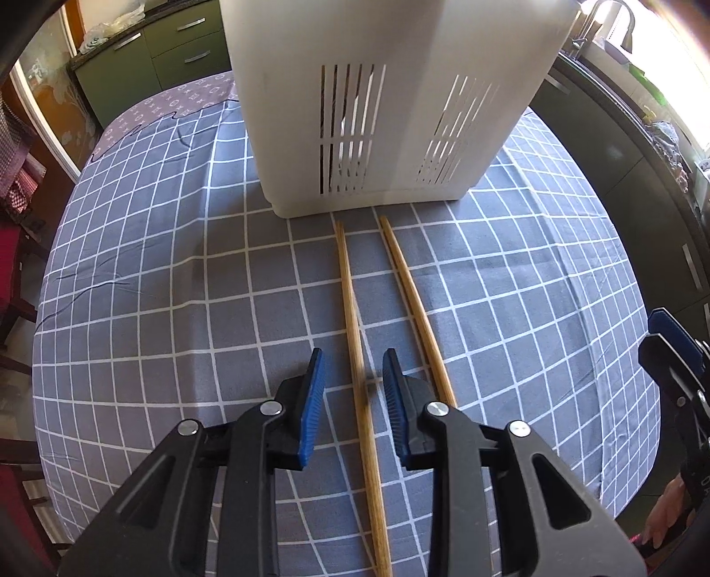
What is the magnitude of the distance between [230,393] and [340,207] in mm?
120

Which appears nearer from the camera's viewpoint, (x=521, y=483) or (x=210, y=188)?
(x=521, y=483)

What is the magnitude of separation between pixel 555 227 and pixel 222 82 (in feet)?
1.250

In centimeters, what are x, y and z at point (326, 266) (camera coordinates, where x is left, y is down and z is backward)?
(1.4, -1.3, -14.8)

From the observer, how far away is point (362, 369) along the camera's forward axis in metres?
0.129

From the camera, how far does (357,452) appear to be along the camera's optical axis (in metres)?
0.115

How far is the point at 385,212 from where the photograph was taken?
164mm

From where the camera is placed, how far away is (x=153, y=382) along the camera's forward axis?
0.378 feet

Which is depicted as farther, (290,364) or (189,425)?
(290,364)

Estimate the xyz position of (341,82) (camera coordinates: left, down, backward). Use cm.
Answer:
(0.4, -7.5, -7.8)

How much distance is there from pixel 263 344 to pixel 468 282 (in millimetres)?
120

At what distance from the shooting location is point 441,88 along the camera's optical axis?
8.4 cm

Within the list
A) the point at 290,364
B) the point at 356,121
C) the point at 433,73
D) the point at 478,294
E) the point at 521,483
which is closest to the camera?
the point at 521,483

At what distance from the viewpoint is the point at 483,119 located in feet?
0.333

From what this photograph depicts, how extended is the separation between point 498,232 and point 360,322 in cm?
11.7

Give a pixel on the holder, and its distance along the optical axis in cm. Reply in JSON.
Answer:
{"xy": [391, 102], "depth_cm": 9.0}

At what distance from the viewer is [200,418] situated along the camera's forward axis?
0.369 ft

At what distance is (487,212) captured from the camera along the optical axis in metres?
0.174
